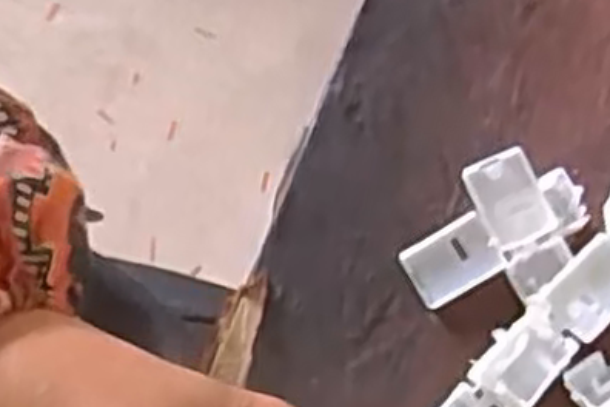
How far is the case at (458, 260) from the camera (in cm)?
33.4
